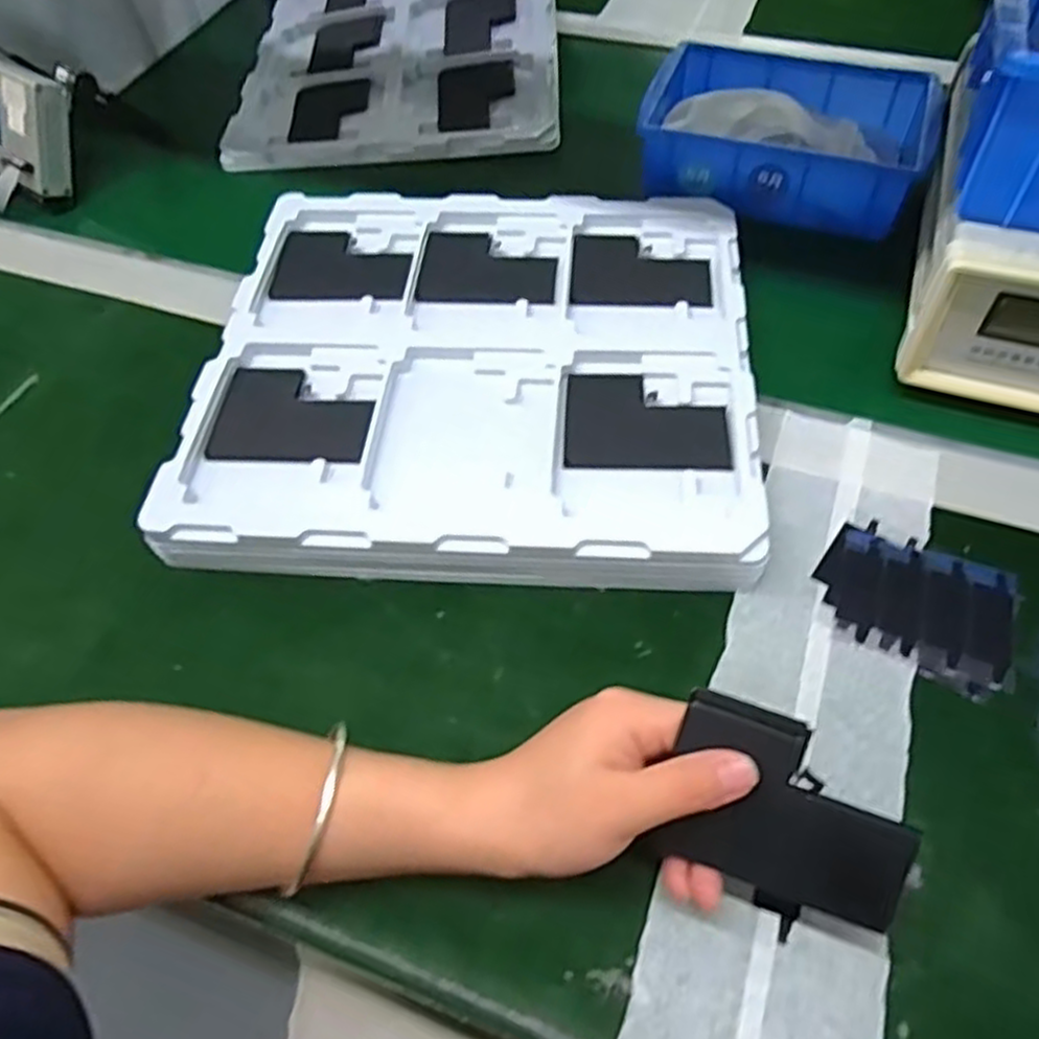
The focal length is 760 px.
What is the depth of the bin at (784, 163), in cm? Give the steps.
Edge pixels: (636, 123), (931, 161)
Physical span ≈ 22.2 cm
Span in pixels = sqrt((931 - 636)^2 + (161 - 123)^2) = 297 px
Depth = focal length * physical span / span in pixels = 760 * 22.2 / 297 = 56.8 cm
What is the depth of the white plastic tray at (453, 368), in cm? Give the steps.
Edge pixels: (140, 504), (770, 524)
Physical span ≈ 38.8 cm
Span in pixels = sqrt((770 - 140)^2 + (524 - 504)^2) = 630 px
Depth = focal length * physical span / span in pixels = 760 * 38.8 / 630 = 46.8 cm
